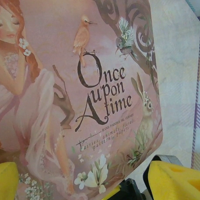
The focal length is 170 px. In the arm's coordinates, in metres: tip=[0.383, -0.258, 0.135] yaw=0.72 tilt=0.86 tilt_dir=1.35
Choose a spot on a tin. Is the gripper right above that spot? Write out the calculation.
Tin: at (75, 87)
Going straight down, the gripper lands at: (54, 159)
Offset right in the image ≈ 0.017 m
Offset up in the image ≈ 0.048 m
Image right, in the arm's axes = (cos(yaw), sin(yaw)) = (cos(0.72), sin(0.72)) = (0.752, 0.659)
Image up, in the arm's axes = (-sin(yaw), cos(yaw)) = (-0.659, 0.752)
Move = offset right × image right + offset up × image up = 0.017 × (0.752, 0.659) + 0.048 × (-0.659, 0.752) = (-0.019, 0.047) m
New position = tip + move = (0.383, -0.258) + (-0.019, 0.047) = (0.364, -0.211) m
Length of the move = √((-0.019)² + 0.047²) = 0.051 m
Lined up (within 0.02 m)? 0.051 ≥ 0.02, so no
